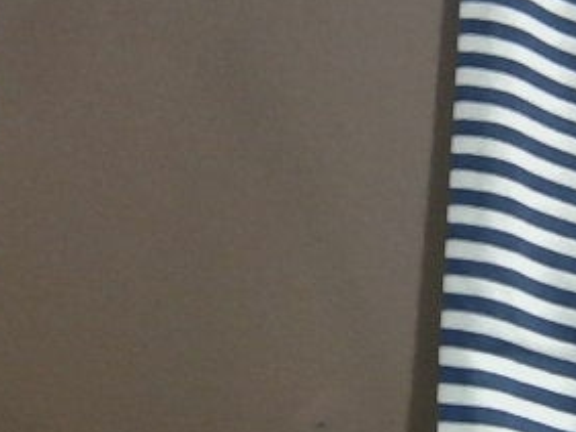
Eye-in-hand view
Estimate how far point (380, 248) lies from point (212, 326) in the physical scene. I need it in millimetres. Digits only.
33

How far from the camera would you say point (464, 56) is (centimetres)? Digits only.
18.0

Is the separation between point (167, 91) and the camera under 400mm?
Yes

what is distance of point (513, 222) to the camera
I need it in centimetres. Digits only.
17.5

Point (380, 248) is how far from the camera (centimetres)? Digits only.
17.5

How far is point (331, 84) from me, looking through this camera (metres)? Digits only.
0.180

